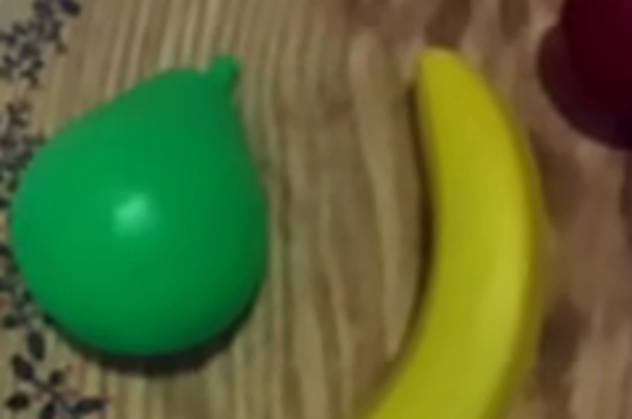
Input: As the camera sees it, on which side, right or left, is the yellow banana free to be touched without a sideways swipe also catching the green pear?
Output: right
Input: If the yellow banana stays put and the green pear is nudged sideways toward it, is the green pear nudged left or right?
Output: right
